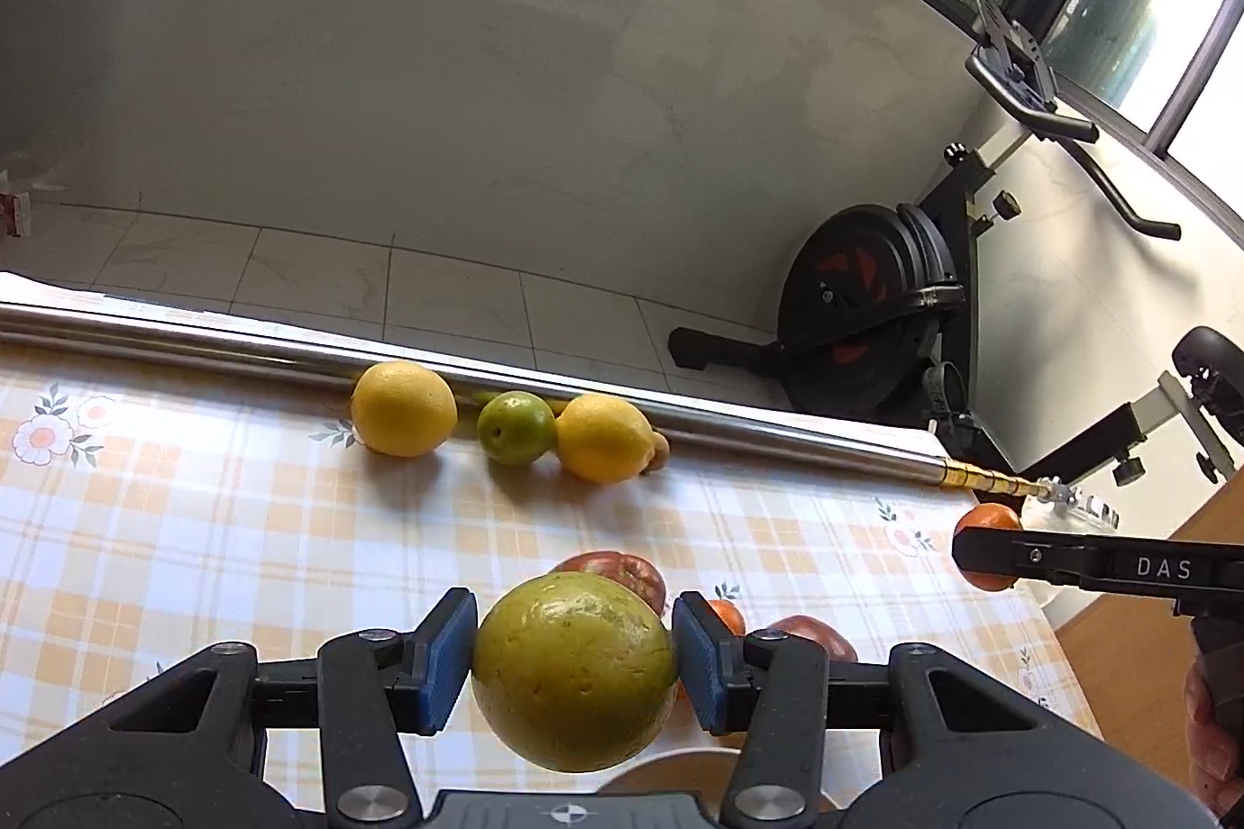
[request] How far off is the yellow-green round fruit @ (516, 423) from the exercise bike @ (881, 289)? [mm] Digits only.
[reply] 1101
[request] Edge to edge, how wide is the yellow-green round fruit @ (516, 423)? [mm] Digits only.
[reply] 47
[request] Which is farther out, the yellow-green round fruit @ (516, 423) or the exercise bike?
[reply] exercise bike
